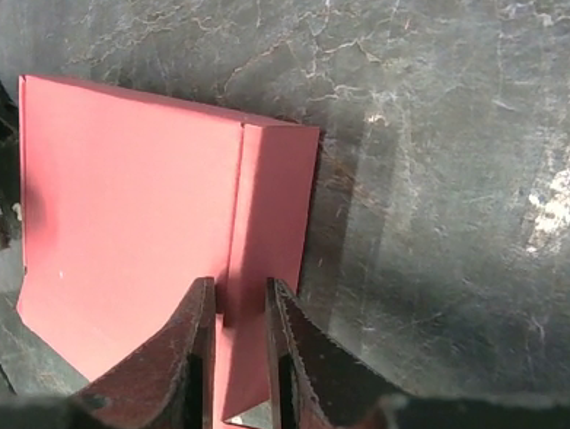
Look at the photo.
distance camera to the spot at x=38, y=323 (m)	0.22
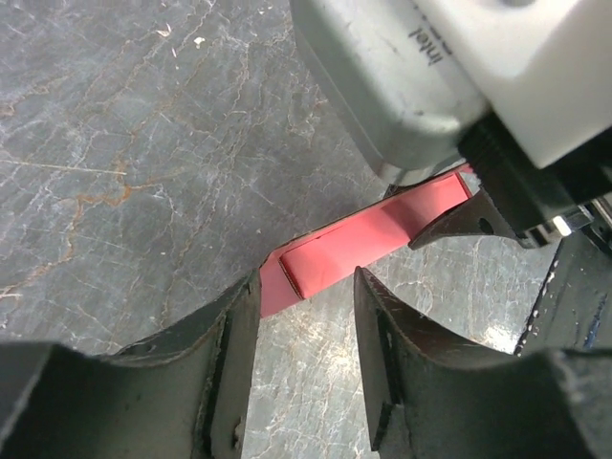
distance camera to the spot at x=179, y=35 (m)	0.28
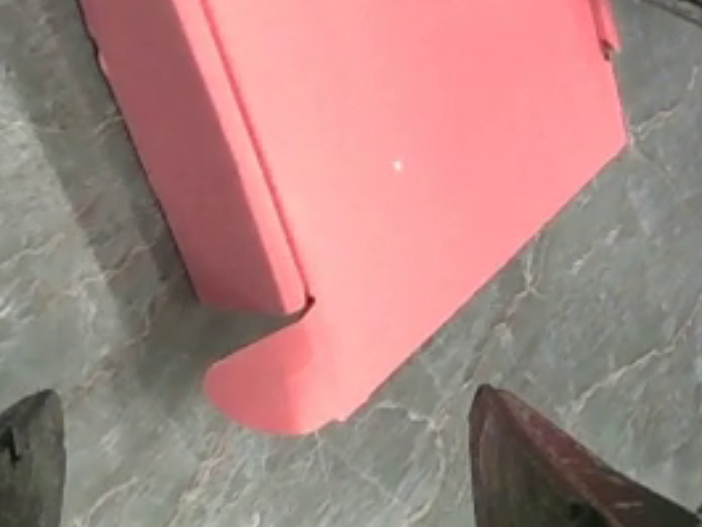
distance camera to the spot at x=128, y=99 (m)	0.18
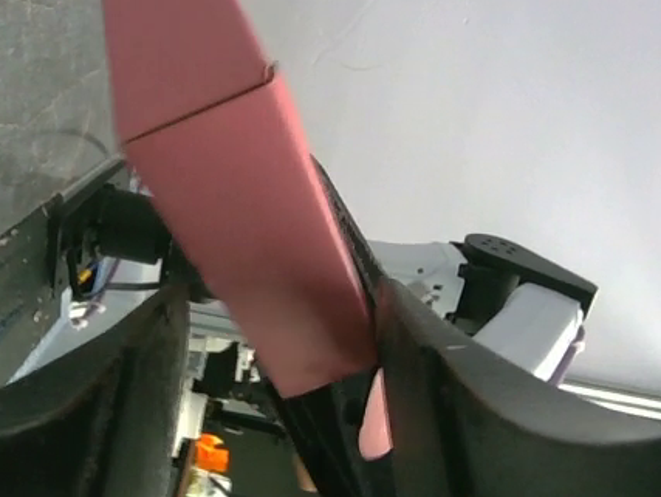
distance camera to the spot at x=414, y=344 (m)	0.10
